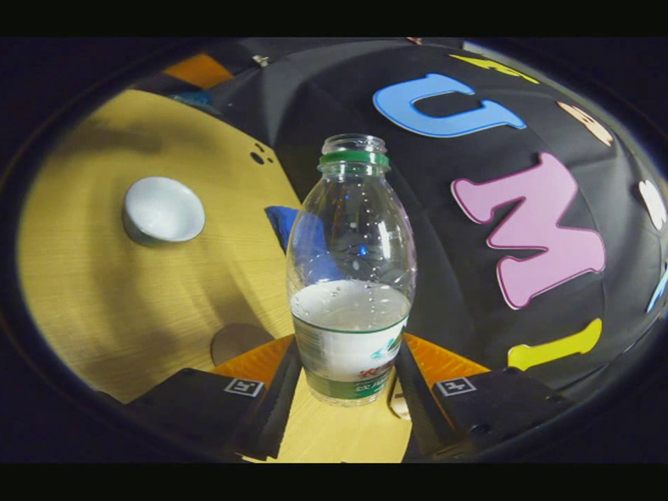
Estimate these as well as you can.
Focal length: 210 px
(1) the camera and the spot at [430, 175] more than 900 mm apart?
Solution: No.
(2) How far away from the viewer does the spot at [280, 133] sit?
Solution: 524 mm.
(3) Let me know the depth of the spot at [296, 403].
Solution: 167 mm.
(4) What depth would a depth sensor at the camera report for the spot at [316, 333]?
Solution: 93 mm.
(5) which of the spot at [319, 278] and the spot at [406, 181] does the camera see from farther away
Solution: The spot at [406, 181].
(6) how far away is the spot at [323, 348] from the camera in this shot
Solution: 95 mm.
